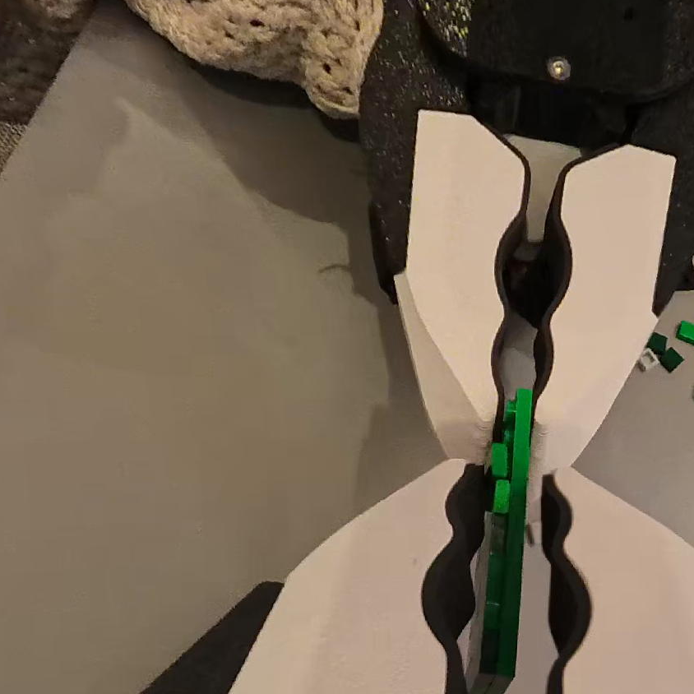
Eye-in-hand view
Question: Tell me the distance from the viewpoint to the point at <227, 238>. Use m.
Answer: I'd estimate 0.276 m.

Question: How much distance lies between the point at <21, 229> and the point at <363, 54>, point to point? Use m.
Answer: Just about 0.130 m.

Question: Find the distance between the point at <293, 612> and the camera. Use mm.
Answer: The camera is 87 mm from the point at <293, 612>.

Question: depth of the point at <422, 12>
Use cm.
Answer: Roughly 18.7 cm.

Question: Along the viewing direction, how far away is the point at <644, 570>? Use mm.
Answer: Roughly 85 mm from the viewpoint.

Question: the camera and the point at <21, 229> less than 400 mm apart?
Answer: yes

